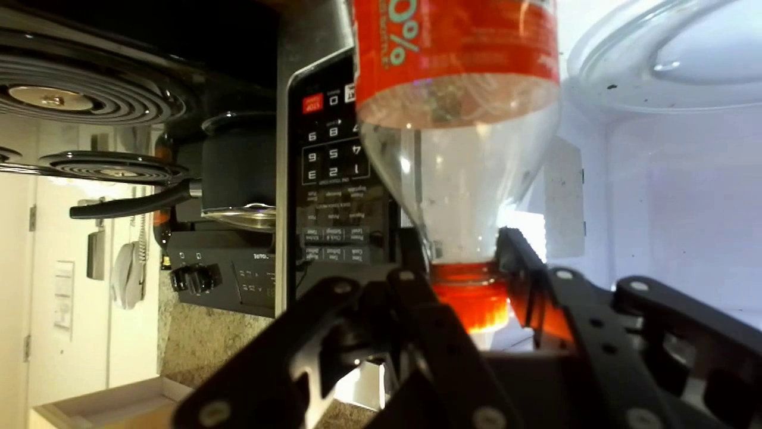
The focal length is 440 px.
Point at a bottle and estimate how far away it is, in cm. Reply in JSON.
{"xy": [456, 57], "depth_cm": 12.8}
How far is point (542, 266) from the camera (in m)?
0.137
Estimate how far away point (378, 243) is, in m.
0.248
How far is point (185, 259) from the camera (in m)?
1.026
